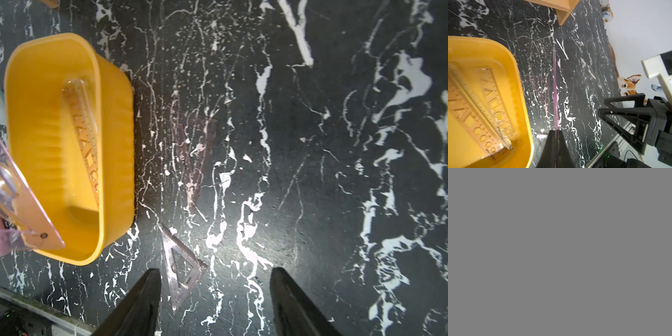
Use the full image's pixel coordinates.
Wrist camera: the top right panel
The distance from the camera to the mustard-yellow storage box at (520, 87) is 7.1 inches.
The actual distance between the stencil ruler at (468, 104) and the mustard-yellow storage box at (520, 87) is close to 4.3 inches.
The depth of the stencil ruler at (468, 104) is 7.0 inches.
